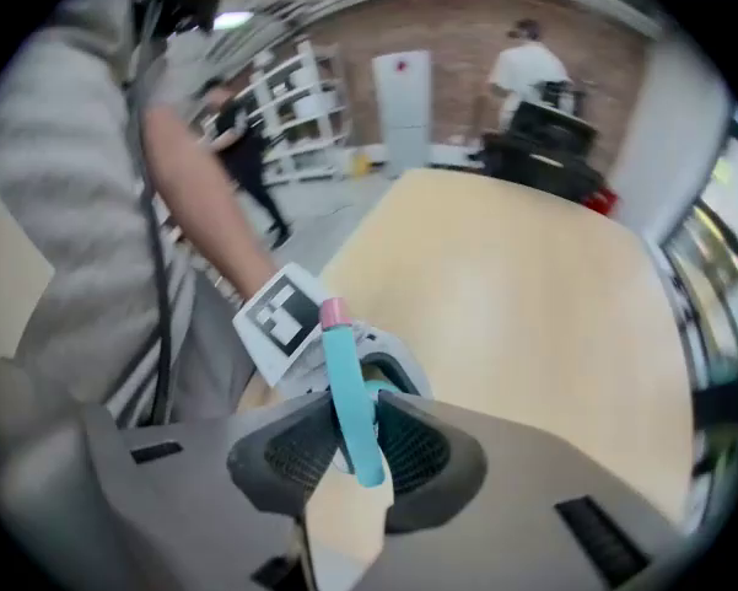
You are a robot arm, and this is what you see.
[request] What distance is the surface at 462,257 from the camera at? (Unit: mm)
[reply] approximately 372 millimetres
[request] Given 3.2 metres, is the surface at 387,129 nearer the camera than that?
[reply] yes
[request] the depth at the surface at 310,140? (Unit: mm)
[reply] approximately 2541 millimetres
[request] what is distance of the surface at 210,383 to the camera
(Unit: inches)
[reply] approximately 8.9 inches
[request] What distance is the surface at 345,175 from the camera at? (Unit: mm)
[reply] approximately 2612 millimetres
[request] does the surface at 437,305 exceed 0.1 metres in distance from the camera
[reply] yes
